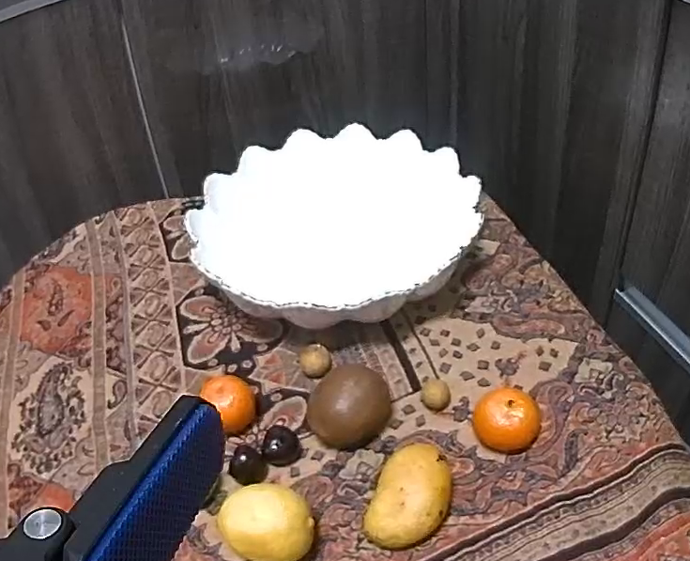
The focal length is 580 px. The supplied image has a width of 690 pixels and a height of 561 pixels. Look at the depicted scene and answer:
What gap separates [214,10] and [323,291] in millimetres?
375

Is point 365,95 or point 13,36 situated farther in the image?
point 365,95

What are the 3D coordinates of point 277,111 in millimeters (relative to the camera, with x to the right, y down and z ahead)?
(-96, -223, 756)

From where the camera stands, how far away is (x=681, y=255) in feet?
1.558

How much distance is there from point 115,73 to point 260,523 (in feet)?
1.826

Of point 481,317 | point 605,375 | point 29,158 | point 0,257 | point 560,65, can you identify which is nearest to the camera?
point 605,375

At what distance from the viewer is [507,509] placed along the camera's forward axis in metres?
0.365

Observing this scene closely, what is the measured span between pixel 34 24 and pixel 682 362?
81.5 cm

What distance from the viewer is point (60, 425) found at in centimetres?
45.6

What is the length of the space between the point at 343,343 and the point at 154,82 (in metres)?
0.419

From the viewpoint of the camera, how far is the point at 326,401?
0.409 metres

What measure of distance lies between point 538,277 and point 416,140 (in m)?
0.205

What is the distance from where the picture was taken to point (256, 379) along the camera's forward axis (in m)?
0.485

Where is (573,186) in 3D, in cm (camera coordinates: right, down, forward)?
(25.1, -10.3, 60.2)

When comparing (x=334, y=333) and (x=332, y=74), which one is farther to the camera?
(x=332, y=74)

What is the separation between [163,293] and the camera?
22.56 inches

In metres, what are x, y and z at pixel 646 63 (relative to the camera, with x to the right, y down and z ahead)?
(0.256, -0.188, 0.427)

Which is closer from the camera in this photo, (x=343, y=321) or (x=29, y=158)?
(x=343, y=321)

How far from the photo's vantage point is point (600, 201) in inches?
22.24

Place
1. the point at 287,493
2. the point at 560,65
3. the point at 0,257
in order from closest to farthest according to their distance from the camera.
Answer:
1. the point at 287,493
2. the point at 560,65
3. the point at 0,257

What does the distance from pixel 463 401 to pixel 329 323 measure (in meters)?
0.125

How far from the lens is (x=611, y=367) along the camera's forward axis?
434 mm

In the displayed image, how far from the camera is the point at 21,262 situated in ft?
2.491
